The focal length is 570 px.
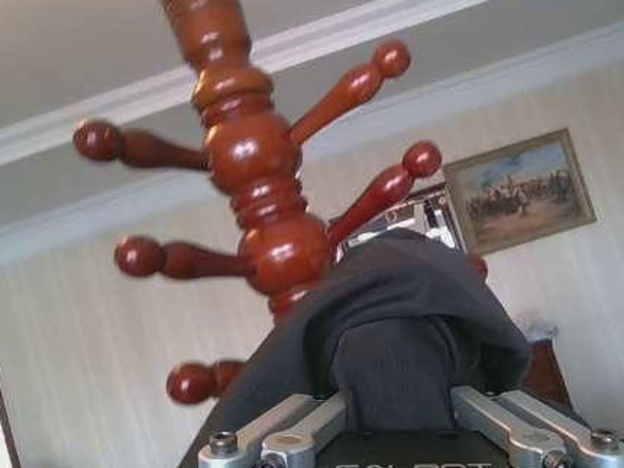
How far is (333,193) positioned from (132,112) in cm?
134.5

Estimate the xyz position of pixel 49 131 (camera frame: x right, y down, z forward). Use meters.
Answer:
(-1.208, -0.475, 2.777)

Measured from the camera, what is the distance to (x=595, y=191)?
3.383 metres

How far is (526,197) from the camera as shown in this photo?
3.427 m

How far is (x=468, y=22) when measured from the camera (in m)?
2.788

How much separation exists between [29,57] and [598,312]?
10.523 ft

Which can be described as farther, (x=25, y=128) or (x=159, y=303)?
(x=159, y=303)

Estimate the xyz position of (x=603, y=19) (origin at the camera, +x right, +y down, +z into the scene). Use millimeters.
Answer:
(1741, -1285, 3287)

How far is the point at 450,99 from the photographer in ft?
11.673

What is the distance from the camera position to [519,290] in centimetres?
340.1

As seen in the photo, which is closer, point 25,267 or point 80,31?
point 80,31

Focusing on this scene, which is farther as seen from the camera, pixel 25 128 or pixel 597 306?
pixel 597 306

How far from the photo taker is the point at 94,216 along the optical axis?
3.832 meters

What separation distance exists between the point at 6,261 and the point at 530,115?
349.9cm

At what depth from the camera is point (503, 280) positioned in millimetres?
3414

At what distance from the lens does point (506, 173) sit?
345.7 centimetres

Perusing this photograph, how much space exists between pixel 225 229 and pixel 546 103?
2172mm
